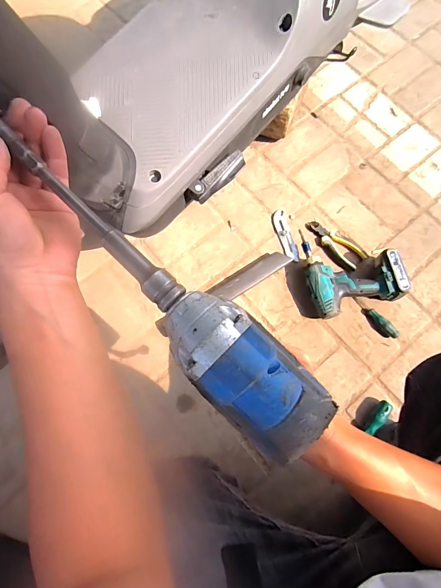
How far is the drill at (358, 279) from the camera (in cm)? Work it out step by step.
Edge pixels: (305, 273), (407, 273)
Real size across the view: about 23.3 cm
Apparent size = 407 - 305 = 102 px
Focal length: about 340 px
Distance = focal length * real size / apparent size = 340 * 23.3 / 102 = 77.7 cm
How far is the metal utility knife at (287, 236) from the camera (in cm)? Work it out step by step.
Edge pixels: (278, 209), (295, 262)
Real size across the view: about 13.8 cm
Apparent size = sqrt((295 - 278)^2 + (262 - 209)^2) = 56 px
Distance = focal length * real size / apparent size = 340 * 13.8 / 56 = 83.8 cm
